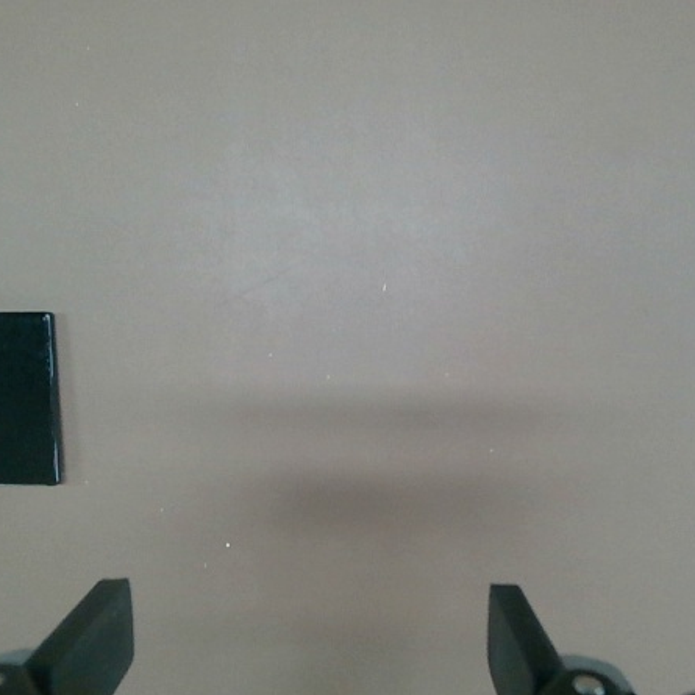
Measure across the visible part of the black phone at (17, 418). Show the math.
Actual span ≈ 15.6 cm
Edges: (11, 312), (22, 483)
Span in pixels = √((22 − 11)² + (483 − 312)²) = 171 px
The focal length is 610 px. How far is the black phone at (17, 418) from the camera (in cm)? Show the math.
Depth = focal length × actual span ÷ span in pixels = 610 × 15.6 ÷ 171 = 55.6 cm
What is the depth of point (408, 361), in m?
0.542
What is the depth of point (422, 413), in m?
0.548
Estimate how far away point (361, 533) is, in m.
0.561
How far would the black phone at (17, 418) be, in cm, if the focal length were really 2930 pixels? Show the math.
Depth = focal length × actual span ÷ span in pixels = 2930 × 15.6 ÷ 171 = 267.3 cm
